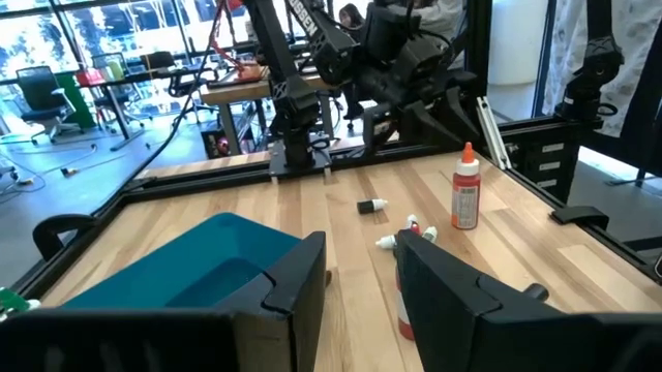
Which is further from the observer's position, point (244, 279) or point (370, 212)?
point (370, 212)

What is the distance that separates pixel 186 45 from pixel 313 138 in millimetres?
3876

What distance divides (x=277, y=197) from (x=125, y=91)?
14.981 feet

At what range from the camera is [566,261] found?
380mm

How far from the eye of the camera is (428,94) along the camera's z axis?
44.3 centimetres

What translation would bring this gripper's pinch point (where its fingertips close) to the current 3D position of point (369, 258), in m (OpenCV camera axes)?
(0.037, 0.071, 0.322)

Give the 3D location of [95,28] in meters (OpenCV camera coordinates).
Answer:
(-2.639, -1.790, 3.682)

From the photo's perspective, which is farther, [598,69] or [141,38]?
[141,38]

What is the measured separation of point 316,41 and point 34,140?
5497 mm

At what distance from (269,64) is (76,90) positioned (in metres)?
4.747

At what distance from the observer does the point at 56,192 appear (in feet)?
10.098

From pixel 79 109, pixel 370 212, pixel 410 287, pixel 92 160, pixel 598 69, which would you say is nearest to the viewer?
pixel 410 287

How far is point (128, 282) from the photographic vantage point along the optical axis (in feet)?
1.209

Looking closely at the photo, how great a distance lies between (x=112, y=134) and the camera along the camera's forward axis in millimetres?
4481

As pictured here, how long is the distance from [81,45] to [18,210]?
2.018 metres

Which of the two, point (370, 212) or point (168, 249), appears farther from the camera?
point (370, 212)

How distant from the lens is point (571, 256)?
15.22 inches

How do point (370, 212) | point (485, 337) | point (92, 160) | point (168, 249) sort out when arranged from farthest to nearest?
point (92, 160) > point (370, 212) > point (168, 249) > point (485, 337)

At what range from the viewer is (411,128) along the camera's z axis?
43.3cm

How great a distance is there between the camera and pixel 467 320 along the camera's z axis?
0.204 ft

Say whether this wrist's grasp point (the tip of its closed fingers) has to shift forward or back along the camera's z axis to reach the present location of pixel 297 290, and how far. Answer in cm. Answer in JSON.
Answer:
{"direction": "back", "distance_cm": 4.3}

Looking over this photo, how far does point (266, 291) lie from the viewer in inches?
2.59

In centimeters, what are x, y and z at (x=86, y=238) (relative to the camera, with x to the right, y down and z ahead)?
(-40.7, 8.1, 54.7)

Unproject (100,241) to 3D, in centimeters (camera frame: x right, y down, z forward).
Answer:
(-39.1, 8.7, 55.8)

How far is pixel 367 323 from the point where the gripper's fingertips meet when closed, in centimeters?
26.1

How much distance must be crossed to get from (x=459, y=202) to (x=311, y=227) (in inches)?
8.53

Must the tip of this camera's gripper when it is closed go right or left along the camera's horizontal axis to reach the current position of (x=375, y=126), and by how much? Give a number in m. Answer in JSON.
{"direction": "right", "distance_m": 0.043}
